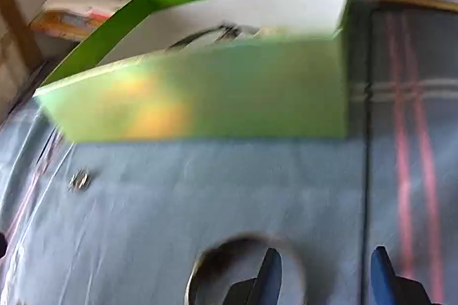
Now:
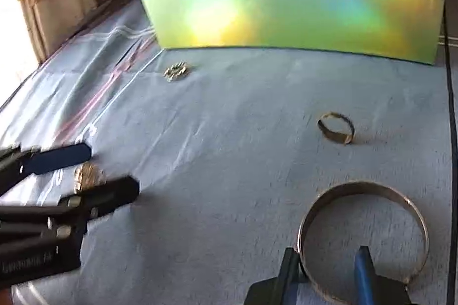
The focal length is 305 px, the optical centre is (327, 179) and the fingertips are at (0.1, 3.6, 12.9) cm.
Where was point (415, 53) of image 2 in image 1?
[319, 130]
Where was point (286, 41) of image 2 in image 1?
[181, 131]
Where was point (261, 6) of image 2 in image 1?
[149, 96]
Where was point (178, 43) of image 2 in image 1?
[84, 137]
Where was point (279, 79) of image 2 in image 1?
[169, 193]
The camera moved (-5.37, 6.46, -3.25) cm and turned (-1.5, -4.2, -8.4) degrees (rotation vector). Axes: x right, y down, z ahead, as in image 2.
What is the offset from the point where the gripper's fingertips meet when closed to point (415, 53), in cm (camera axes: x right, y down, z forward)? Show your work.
In image 1: (319, 130)
Lens distortion: too large to triangulate
Estimated depth ≈ 21.2 cm
Right of the camera ≈ 6.7 cm
Down from the camera ≈ -9.6 cm
From the fingertips = (right, down, depth) − fingertips = (6.7, -9.6, 21.2) − (0.1, 3.6, 12.9) = (6.6, -13.2, 8.3) cm
If I closed now, would that point be between the fingertips? no
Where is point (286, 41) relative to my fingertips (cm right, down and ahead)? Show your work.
In image 1: (181, 131)
Lens distortion: too large to triangulate
Estimated depth ≈ 23.5 cm
Right of the camera ≈ -3.4 cm
Down from the camera ≈ -11.5 cm
From the fingertips = (right, down, depth) − fingertips = (-3.4, -11.5, 23.5) − (0.1, 3.6, 12.9) = (-3.5, -15.1, 10.6) cm
If I closed now, would that point be between the fingertips? no
